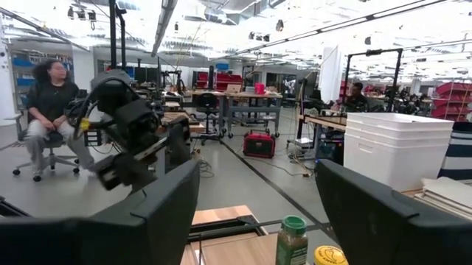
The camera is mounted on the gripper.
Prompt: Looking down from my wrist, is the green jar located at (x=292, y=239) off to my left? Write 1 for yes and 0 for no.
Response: 0

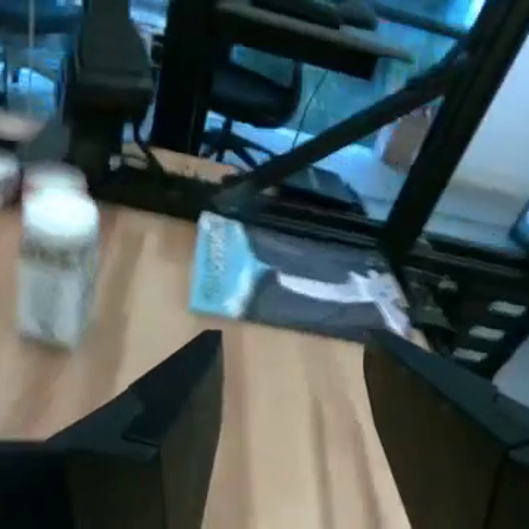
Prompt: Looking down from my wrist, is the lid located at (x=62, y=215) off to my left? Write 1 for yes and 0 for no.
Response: 1

